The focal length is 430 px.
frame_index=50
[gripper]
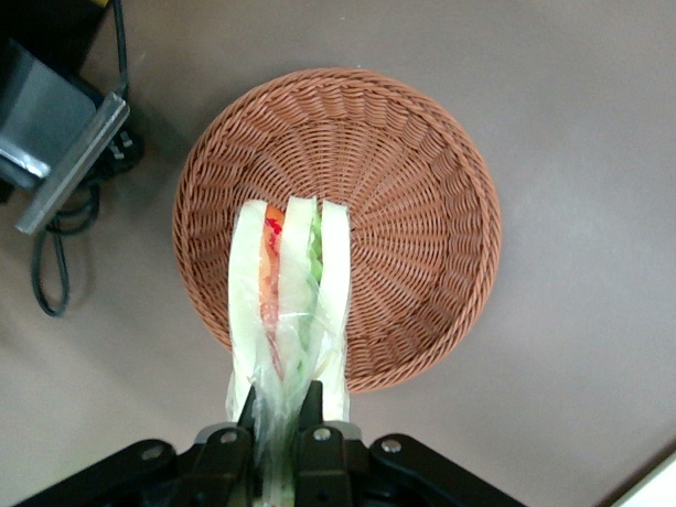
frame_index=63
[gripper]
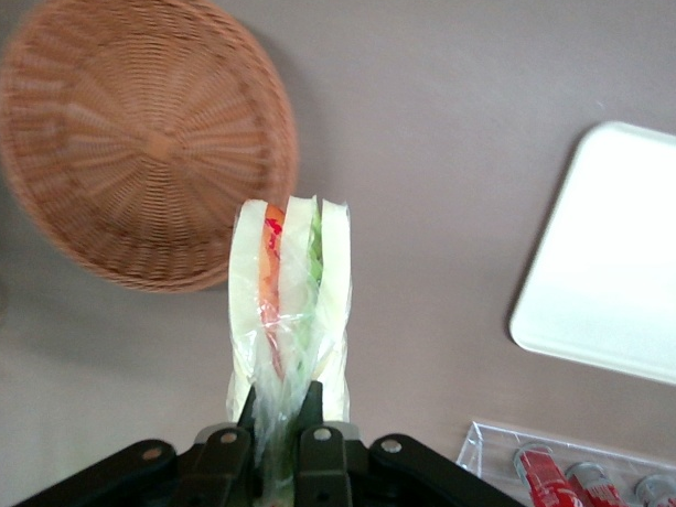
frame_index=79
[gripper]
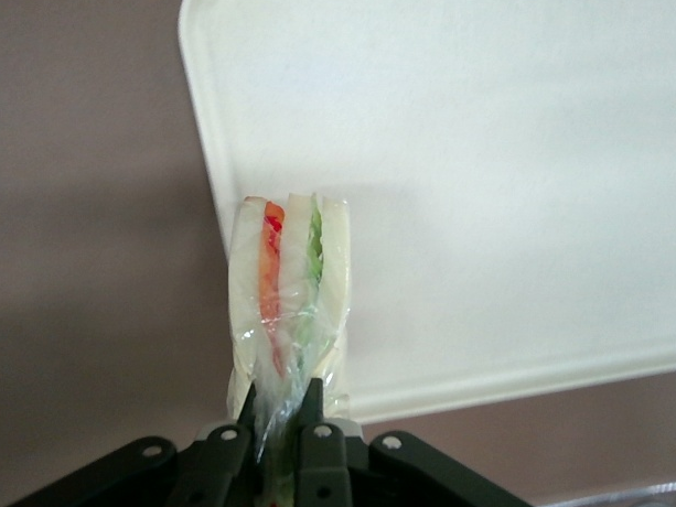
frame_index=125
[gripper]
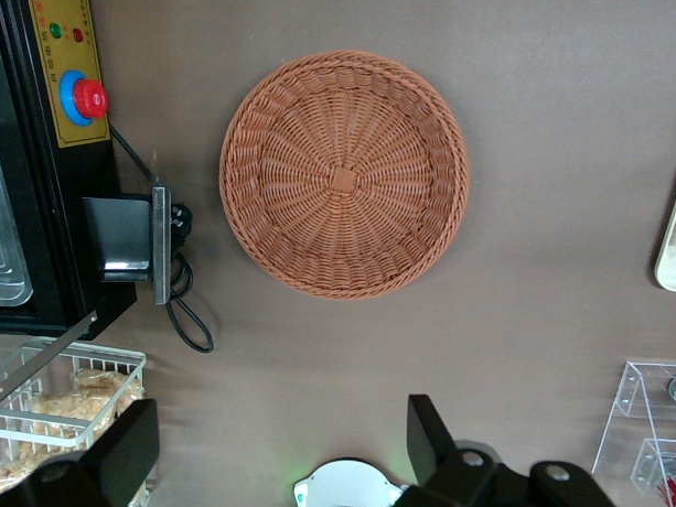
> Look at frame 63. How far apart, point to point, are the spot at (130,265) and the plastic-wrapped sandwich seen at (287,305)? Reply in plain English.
The distance is about 38.2 centimeters.
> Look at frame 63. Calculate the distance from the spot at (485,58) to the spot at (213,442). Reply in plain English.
The distance is about 43.2 centimeters.
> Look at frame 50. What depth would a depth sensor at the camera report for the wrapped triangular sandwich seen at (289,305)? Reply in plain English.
15.7 centimeters, roughly.
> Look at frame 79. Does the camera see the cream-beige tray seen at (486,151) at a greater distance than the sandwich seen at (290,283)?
yes
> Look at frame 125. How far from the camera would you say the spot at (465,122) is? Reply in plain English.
It's 52.0 centimeters away.
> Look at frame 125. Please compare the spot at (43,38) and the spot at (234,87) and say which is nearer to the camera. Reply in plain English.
Should be the spot at (43,38).
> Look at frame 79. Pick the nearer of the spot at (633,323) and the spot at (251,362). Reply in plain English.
It looks like the spot at (251,362) is nearer.
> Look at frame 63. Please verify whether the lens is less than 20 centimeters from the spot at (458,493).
yes
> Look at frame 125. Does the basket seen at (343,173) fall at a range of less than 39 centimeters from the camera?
no
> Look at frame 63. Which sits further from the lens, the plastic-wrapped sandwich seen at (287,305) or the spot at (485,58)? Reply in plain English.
The spot at (485,58) is the more distant one.
